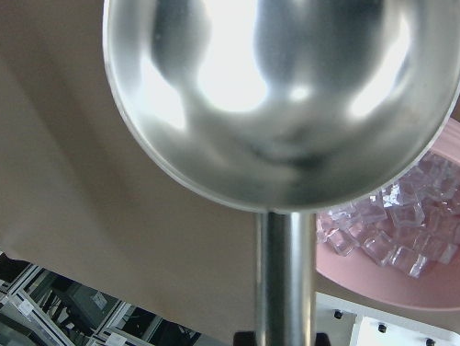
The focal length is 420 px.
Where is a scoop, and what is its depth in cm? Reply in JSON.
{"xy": [285, 41], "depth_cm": 14.8}
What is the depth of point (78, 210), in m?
0.83
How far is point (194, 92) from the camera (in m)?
0.14
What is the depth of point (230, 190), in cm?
12.9
